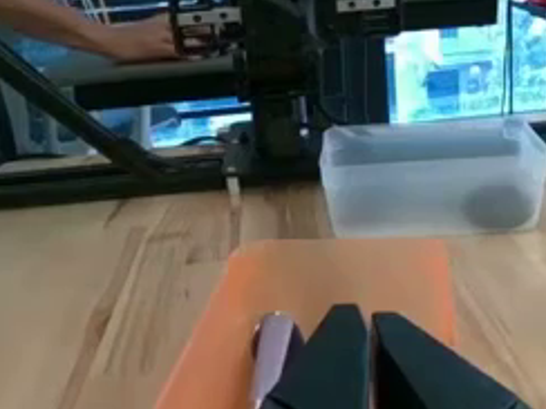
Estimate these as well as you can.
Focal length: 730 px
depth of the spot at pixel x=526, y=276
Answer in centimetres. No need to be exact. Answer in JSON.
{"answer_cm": 51}
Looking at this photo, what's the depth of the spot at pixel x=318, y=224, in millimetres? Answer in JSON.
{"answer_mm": 643}
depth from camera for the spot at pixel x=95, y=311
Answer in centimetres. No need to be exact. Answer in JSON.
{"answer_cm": 53}
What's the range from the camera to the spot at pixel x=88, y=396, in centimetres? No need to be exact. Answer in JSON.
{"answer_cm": 43}
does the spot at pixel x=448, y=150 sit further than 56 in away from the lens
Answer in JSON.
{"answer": false}
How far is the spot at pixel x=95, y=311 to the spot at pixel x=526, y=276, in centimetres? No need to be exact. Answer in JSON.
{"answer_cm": 31}
